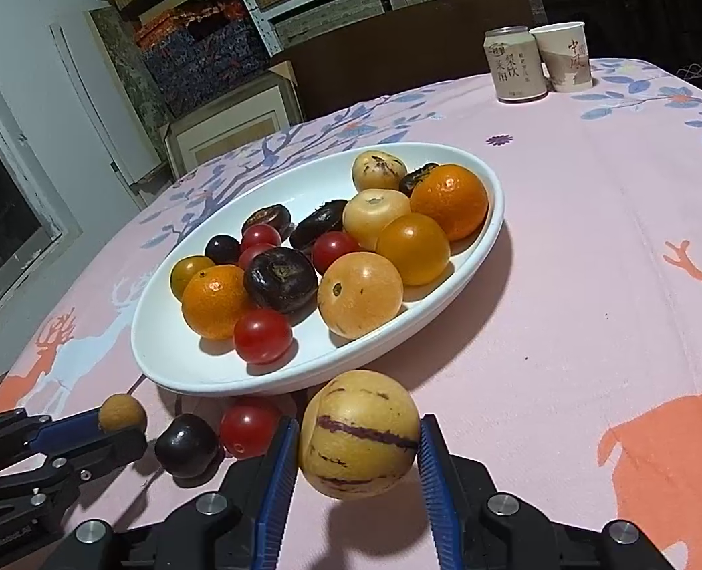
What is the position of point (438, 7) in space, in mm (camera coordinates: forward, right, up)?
(1065, 267, 887)

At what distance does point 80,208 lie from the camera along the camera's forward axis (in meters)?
1.294

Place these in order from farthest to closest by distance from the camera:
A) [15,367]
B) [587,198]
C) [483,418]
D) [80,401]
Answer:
[15,367] > [80,401] > [587,198] > [483,418]

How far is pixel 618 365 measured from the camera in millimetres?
142

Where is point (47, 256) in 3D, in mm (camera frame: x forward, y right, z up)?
(1174, -1080, 128)

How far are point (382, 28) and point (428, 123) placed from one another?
0.957 meters

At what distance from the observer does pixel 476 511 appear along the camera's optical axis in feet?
0.231

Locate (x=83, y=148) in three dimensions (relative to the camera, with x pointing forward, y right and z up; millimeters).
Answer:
(1291, -1029, 553)

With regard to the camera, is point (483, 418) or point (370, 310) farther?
point (370, 310)

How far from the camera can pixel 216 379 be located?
217 millimetres

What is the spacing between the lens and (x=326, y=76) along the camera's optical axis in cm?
129.7

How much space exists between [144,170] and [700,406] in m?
1.846

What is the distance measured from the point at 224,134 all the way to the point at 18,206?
0.855m

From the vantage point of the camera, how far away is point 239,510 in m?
0.072

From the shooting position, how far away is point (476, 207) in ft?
0.700

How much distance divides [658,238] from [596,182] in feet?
0.254

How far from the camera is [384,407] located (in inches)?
4.12

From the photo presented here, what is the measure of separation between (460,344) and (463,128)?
0.308 metres

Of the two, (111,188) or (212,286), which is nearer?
(212,286)

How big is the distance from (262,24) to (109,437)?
1521 millimetres

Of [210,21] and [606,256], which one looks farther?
[210,21]

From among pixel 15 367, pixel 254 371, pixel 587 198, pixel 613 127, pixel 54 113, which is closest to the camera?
pixel 254 371

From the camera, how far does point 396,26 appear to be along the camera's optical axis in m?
1.140
